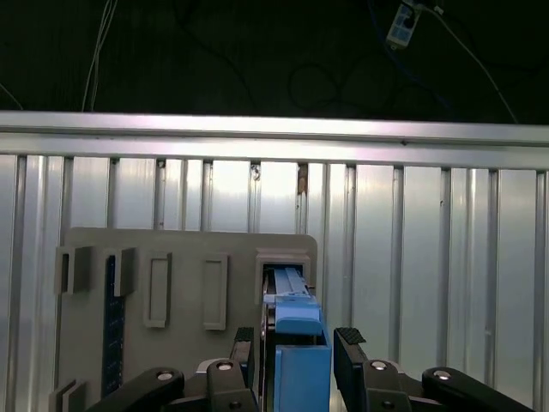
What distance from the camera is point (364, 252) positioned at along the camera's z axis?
0.283 metres

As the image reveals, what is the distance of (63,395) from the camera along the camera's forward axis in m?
0.253

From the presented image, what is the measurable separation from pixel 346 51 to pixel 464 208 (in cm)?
98.9

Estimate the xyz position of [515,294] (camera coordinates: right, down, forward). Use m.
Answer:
(0.203, 0.070, 0.280)

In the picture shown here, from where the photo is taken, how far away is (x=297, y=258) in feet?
0.805

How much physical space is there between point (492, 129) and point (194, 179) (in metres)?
0.253

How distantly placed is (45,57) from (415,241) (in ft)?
4.469

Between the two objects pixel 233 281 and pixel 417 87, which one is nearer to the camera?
pixel 233 281

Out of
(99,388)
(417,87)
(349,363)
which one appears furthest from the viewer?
(417,87)

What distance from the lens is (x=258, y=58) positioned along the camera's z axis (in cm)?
112.2

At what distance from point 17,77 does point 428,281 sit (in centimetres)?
142.1

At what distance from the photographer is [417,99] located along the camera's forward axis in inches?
43.79

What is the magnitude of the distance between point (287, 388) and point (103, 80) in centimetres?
127.2

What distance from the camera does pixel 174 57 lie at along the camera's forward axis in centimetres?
113.0

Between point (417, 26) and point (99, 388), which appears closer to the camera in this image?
point (99, 388)

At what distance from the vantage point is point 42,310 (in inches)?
11.14

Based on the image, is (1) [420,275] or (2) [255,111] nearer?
(1) [420,275]

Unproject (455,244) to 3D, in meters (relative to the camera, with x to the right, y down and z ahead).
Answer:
(0.153, 0.028, 0.283)

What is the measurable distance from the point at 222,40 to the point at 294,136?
3.275ft

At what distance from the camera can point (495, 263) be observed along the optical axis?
28.2 centimetres

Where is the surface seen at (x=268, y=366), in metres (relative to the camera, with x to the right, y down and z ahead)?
(-0.002, 0.064, 0.140)

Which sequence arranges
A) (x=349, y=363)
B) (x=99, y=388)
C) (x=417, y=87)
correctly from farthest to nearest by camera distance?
(x=417, y=87) → (x=99, y=388) → (x=349, y=363)

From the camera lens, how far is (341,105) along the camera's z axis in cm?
111.4
